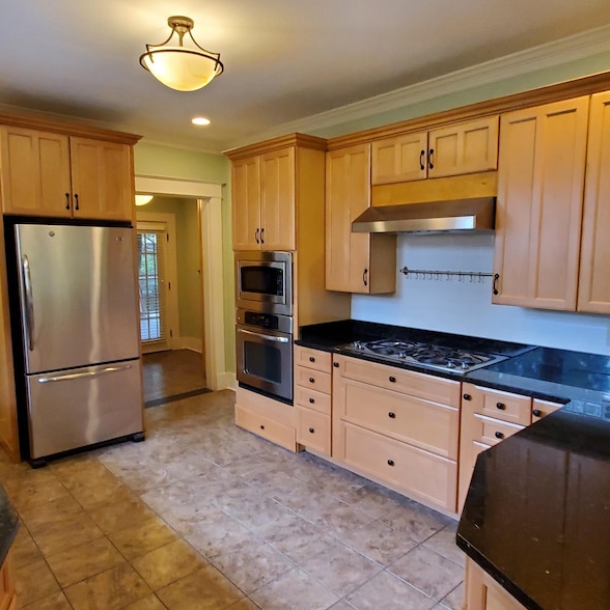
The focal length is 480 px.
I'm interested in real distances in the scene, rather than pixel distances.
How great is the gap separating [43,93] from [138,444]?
8.70 feet

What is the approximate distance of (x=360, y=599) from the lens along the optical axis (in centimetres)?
209

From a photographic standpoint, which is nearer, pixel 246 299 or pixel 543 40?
pixel 543 40

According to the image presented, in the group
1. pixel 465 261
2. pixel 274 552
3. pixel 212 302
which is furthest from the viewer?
pixel 212 302

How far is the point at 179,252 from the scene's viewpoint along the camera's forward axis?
7.21m

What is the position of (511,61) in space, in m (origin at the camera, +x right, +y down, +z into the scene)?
(1.19, -1.40, 2.75)

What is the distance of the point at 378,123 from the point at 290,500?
2.70 meters

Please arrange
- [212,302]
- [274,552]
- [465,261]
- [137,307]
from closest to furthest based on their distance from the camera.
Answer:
[274,552] < [465,261] < [137,307] < [212,302]

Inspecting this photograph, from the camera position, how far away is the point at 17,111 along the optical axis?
11.9 feet

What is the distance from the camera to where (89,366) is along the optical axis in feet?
11.6

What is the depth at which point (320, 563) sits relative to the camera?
233 centimetres

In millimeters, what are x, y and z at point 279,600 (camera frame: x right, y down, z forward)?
(-112, 1296, 2093)

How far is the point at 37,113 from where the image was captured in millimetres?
3689

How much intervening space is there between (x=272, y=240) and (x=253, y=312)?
2.00 ft

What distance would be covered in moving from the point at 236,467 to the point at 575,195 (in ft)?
8.78

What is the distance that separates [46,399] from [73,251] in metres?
1.07

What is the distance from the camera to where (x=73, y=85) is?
3140 millimetres

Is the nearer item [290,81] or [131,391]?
[290,81]

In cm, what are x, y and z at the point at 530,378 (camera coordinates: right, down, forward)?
(113, 36, 238)

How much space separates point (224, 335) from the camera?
17.0ft

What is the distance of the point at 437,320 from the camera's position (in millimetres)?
3285

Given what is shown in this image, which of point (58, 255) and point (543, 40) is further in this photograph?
point (58, 255)

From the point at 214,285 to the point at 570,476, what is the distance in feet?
13.7
